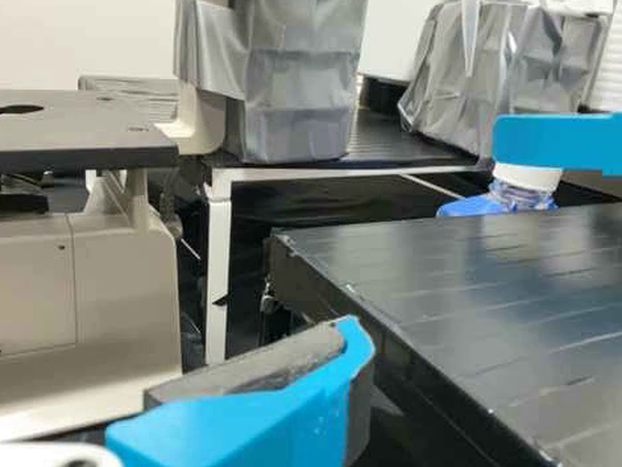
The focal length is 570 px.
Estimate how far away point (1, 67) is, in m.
0.876
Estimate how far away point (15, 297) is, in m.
0.326
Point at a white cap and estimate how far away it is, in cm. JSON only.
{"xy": [533, 178], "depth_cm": 37.6}
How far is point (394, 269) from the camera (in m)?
0.235
